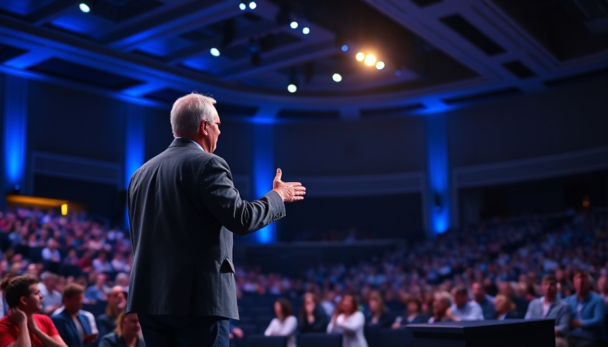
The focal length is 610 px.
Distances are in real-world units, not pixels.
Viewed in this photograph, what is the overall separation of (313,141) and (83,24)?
8.32 meters

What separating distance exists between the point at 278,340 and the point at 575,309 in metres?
2.85

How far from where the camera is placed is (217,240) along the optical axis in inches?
74.4

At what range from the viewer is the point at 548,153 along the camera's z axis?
16.0 metres

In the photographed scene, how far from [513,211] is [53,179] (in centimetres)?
1266

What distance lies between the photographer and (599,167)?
1483 centimetres

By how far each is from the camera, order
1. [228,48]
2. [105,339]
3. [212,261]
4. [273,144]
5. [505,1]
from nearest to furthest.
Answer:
1. [212,261]
2. [105,339]
3. [505,1]
4. [228,48]
5. [273,144]

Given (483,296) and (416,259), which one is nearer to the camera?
(483,296)

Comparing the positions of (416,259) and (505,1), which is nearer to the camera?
(505,1)

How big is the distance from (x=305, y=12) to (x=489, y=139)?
798 cm

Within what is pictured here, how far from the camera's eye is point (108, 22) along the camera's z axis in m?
12.1

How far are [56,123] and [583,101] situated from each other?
1316 centimetres

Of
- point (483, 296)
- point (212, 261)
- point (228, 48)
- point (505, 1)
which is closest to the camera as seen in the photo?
point (212, 261)

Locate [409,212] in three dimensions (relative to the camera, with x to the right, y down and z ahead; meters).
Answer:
(3.14, 1.16, 18.11)

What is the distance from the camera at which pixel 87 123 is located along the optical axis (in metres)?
15.4

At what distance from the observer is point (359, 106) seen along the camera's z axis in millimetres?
16969

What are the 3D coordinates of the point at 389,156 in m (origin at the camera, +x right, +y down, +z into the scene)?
(2.59, -0.50, 18.34)

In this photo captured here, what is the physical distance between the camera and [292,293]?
1325cm

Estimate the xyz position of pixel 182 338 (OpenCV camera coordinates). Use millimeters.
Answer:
(-364, 496, 1826)

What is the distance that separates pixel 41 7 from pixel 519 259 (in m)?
10.3

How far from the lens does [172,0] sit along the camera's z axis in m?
11.0

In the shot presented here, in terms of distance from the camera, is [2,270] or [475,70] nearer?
[2,270]

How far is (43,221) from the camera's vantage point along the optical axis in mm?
11961
